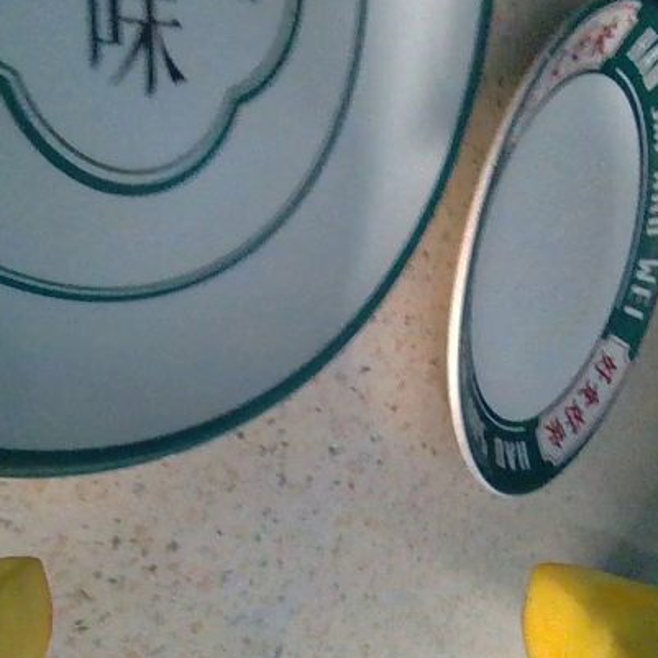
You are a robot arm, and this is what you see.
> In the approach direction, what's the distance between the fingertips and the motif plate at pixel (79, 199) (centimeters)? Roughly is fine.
4 centimeters
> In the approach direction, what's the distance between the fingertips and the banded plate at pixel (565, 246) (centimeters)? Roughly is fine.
17 centimeters
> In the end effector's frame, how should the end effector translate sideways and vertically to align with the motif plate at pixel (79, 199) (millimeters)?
35 millimeters left; 48 millimeters up
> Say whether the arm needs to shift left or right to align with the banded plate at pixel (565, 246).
right
